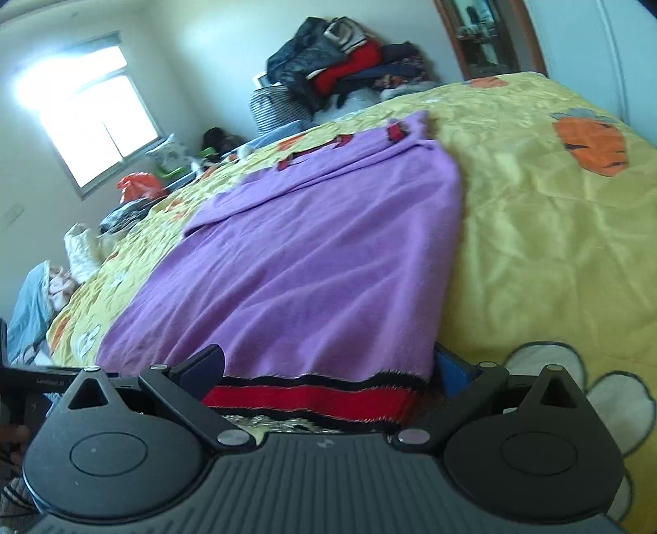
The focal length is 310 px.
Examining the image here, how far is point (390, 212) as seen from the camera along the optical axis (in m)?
0.25

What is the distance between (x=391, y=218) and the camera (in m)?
0.24

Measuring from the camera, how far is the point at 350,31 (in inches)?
68.47

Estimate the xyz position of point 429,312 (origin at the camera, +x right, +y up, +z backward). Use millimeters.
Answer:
(53, -18, -151)

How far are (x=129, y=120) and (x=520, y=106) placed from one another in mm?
3071

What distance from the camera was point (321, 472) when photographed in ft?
0.15

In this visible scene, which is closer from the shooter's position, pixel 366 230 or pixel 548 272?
pixel 548 272

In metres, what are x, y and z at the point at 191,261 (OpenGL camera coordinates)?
(-0.191, 0.023, -0.411)

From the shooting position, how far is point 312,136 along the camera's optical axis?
30.48 inches

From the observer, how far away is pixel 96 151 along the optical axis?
6.352 ft

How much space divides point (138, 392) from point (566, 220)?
240mm

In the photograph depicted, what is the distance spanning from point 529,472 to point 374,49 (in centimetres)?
231.8

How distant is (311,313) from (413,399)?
0.09 metres

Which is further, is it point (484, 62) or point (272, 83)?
point (484, 62)

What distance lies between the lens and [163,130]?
8.236 ft

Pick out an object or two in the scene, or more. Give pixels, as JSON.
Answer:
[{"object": "window", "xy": [90, 123]}]

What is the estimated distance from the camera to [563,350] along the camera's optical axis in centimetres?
10.6

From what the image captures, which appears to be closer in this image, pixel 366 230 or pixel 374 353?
pixel 374 353
